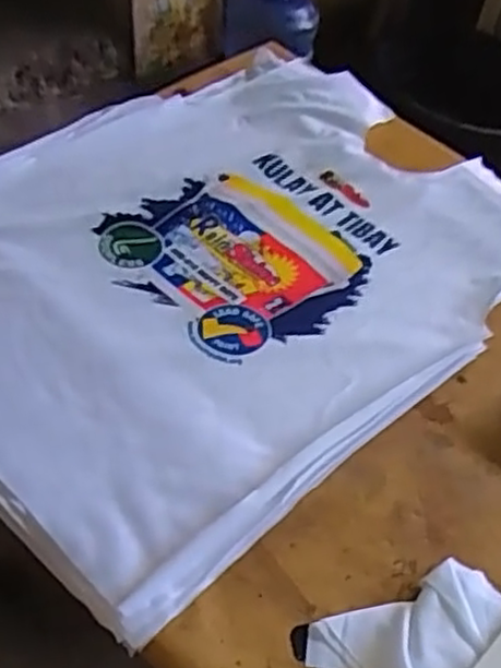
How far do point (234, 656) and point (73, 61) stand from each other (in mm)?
2054

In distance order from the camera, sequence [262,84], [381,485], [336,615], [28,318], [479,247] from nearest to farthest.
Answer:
[336,615], [381,485], [28,318], [479,247], [262,84]

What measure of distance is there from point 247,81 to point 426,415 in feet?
1.850

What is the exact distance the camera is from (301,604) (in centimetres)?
59.2

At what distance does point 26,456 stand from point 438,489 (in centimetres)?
37.1

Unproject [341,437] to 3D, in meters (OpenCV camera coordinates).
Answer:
(0.083, 0.097, 0.698)

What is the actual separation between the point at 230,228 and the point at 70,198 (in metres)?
0.186

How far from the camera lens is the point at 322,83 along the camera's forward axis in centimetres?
107.9

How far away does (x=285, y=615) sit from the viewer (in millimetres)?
585

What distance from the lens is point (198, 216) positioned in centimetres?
91.0

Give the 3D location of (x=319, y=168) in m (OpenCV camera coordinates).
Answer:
(0.085, -0.195, 0.999)

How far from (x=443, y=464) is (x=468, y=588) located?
13.6 cm

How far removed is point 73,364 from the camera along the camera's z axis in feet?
2.395

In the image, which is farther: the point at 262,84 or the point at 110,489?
the point at 262,84

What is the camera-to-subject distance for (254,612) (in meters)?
0.585

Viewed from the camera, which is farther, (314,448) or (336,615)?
(314,448)

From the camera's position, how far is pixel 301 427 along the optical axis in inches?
27.77

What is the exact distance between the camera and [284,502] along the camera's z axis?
645 millimetres

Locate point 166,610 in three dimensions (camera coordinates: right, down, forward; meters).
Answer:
(-0.065, 0.216, 0.569)

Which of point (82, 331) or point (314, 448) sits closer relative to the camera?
point (314, 448)

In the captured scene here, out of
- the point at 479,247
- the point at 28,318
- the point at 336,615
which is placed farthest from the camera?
the point at 479,247

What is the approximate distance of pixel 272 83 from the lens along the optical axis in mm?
1082

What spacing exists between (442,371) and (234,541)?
293 millimetres
